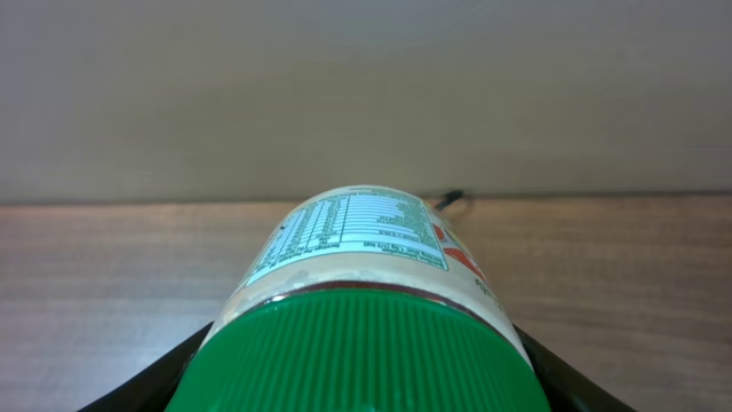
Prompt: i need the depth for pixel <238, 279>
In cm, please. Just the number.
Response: 31.1

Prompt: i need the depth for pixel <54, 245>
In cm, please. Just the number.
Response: 35.9

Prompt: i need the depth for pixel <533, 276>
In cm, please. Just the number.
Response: 27.7

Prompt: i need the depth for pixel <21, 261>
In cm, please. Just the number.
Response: 35.4

